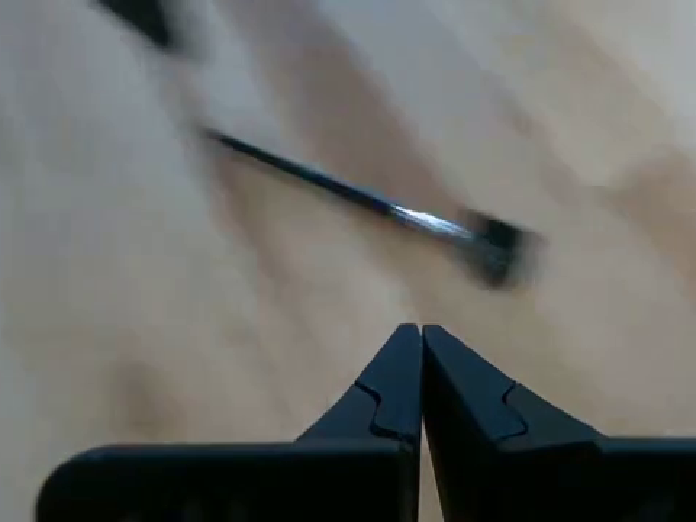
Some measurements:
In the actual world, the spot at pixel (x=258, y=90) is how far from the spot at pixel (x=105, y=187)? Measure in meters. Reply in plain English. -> Measured in 3D, the distance from the spot at pixel (x=258, y=90) to the spot at pixel (x=105, y=187) is 0.089 meters.
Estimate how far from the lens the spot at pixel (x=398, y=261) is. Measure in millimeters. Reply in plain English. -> The spot at pixel (x=398, y=261) sits 189 millimeters from the camera.
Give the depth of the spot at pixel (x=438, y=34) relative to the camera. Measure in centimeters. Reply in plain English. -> From where the picture was taken, the spot at pixel (x=438, y=34) is about 21.8 centimeters away.
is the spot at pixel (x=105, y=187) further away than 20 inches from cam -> no
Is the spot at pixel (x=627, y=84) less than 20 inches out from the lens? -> yes
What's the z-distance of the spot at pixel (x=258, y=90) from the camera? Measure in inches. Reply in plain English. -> Seen from the camera, the spot at pixel (x=258, y=90) lies at a depth of 9.2 inches.
